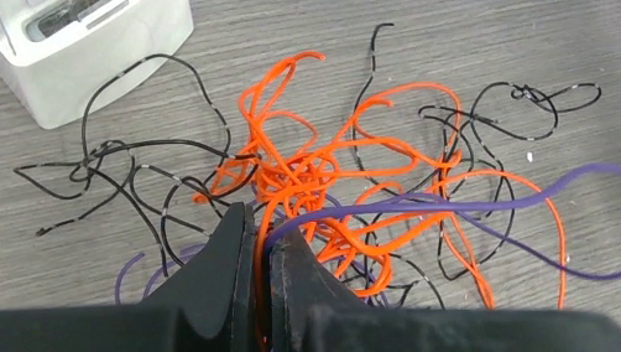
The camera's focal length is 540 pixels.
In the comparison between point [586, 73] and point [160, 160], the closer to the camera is point [160, 160].
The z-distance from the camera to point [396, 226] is 0.292 m.
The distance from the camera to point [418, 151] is 0.300 m.
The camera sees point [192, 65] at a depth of 0.274 m.
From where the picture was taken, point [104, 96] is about 0.248 m away.
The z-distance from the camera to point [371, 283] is 0.283 m.
